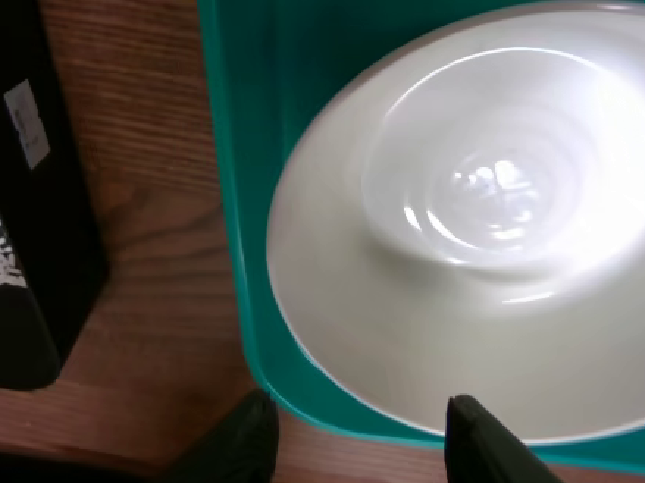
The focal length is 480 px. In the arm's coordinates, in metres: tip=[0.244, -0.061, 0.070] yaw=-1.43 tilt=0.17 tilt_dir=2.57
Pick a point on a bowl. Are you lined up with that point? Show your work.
Bowl: at (548, 229)
Going straight down, the gripper lands at: (380, 255)
Error right in the picture ≈ 0.049 m
Error up in the picture ≈ 0.007 m
Picture right, in the arm's axes = (cos(yaw), sin(yaw)) = (cos(-1.43), sin(-1.43)) = (0.140, -0.990)
Picture up, in the arm's axes = (-sin(yaw), cos(yaw)) = (0.990, 0.140)
Move = error right × picture right + error up × picture up = 0.049 × (0.140, -0.990) + 0.007 × (0.990, 0.140) = (0.014, -0.048) m
New position = tip + move = (0.244, -0.061) + (0.014, -0.048) = (0.258, -0.109) m
Distance to move = √(0.014² + (-0.048)²) = 0.050 m
Lined up (within 0.02 m)? 0.050 ≥ 0.02, so no
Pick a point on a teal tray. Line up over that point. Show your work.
Teal tray: at (297, 31)
Going straight down, the gripper lands at: (380, 255)
Error right in the picture ≈ -0.025 m
Error up in the picture ≈ 0.058 m
Picture right, in the arm's axes = (cos(yaw), sin(yaw)) = (cos(-1.43), sin(-1.43)) = (0.140, -0.990)
Picture up, in the arm's axes = (-sin(yaw), cos(yaw)) = (0.990, 0.140)
Move = error right × picture right + error up × picture up = -0.025 × (0.140, -0.990) + 0.058 × (0.990, 0.140) = (0.054, 0.033) m
New position = tip + move = (0.244, -0.061) + (0.054, 0.033) = (0.298, -0.028) m
Distance to move = √(0.054² + 0.033²) = 0.063 m
Lined up before the move (within 0.02 m)? 0.063 ≥ 0.02, so no
